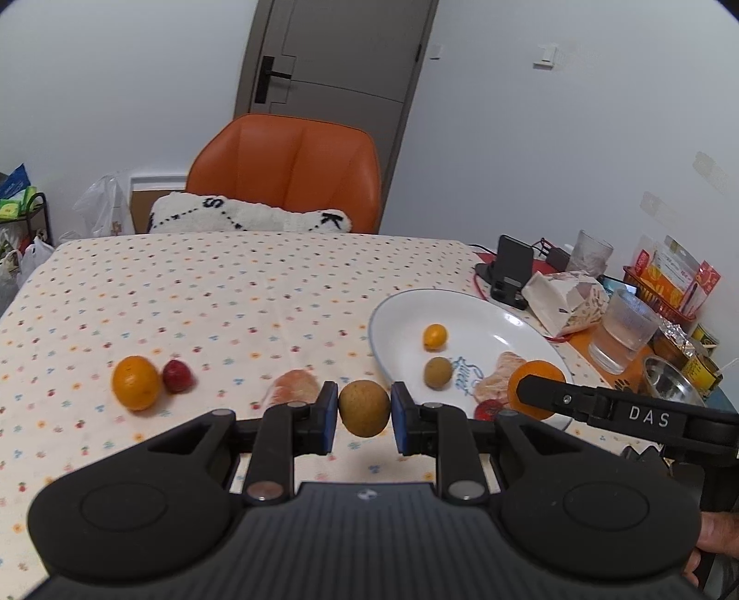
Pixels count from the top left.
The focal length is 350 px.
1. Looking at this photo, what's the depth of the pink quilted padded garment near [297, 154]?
not visible
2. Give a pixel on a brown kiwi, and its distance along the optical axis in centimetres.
[363, 407], 13.4 centimeters
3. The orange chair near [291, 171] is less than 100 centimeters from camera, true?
yes
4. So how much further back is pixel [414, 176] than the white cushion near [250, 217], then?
about 92.8 centimeters
